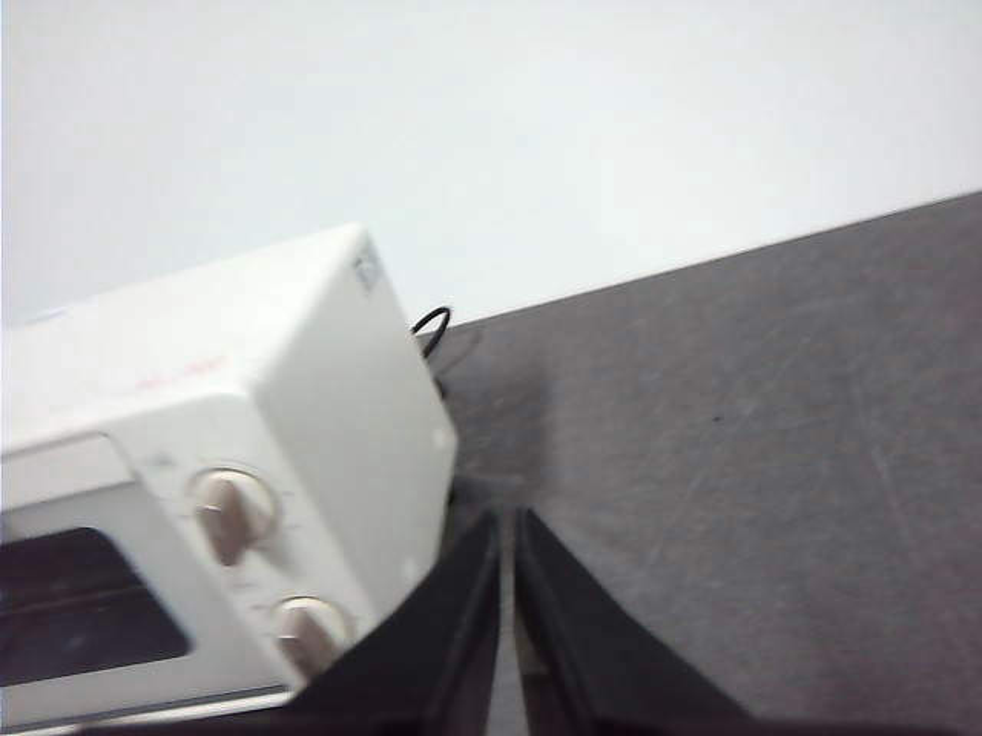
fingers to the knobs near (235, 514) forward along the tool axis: 5 in
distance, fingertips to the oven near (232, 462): 7 in
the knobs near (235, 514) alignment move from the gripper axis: left: 4 in; down: 3 in
